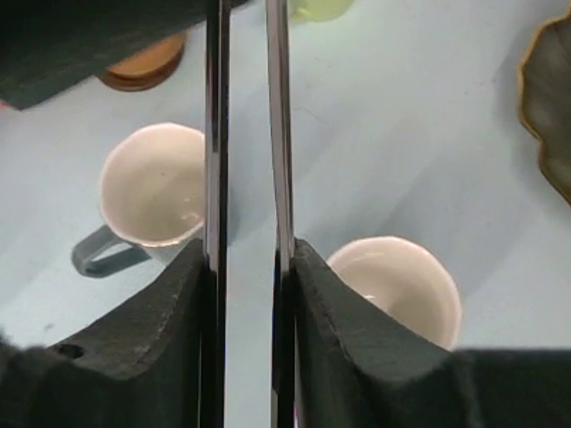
Query: How far from the camera would you say pixel (309,418) is, in centimeters? A rough figure will do. Leave out the unit.
Result: 10
Query: How far does pixel (502,53) lie from the point of view of this shot, in centimeters? A rough figure will do. Leave out the unit.
Result: 48
Query: Is pixel (143,347) farther from the camera than pixel (259,296)? (Y/N)
Result: N
Query: Let me know the depth of pixel (80,153). In centimeters, please. A rough figure will do. Leave out the unit.
Result: 48
Query: the depth at pixel (452,177), in centimeters? A rough figure will do. Leave out the unit.
Result: 45
Query: For this image, determine the depth of pixel (53,231). In centimeters, please. A rough figure will do. Leave out the unit.
Result: 46
